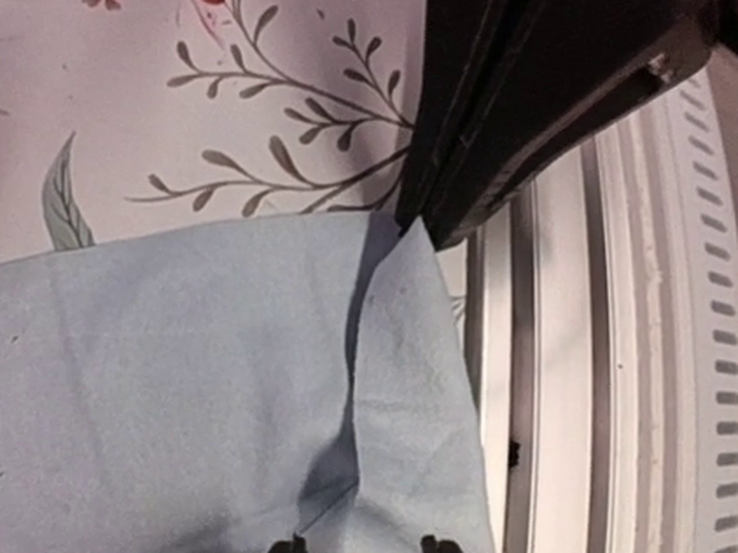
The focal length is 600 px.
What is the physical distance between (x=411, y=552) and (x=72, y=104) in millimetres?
123

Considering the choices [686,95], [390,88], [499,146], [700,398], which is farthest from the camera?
[686,95]

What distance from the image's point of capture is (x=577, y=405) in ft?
0.502

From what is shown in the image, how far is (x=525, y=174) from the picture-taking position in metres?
0.128

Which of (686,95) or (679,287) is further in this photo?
(686,95)

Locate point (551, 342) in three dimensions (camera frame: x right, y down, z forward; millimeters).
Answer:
(49, 18, 154)

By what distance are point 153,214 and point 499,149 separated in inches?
2.78

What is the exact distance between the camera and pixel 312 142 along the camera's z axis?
5.44 inches

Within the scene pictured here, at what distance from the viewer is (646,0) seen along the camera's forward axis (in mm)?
74

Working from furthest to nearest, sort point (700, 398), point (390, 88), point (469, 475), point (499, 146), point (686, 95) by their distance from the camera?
point (686, 95), point (700, 398), point (390, 88), point (469, 475), point (499, 146)

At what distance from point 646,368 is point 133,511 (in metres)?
0.145

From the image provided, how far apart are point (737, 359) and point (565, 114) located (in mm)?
151

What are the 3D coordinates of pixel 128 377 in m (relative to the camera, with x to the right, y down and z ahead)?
(-0.047, 0.020, 0.108)

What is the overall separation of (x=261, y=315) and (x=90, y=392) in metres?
0.039

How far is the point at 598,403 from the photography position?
0.513 feet

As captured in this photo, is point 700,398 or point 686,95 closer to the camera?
point 700,398

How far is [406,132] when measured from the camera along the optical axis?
15.1 cm

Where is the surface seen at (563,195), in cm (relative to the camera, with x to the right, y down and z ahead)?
(5.8, -2.4, 16.8)

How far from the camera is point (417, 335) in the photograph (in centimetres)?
13.0

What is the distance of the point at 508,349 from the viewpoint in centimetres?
14.7

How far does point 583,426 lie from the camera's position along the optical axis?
0.499 feet

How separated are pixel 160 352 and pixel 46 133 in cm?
5.3

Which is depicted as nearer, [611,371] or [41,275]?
[41,275]
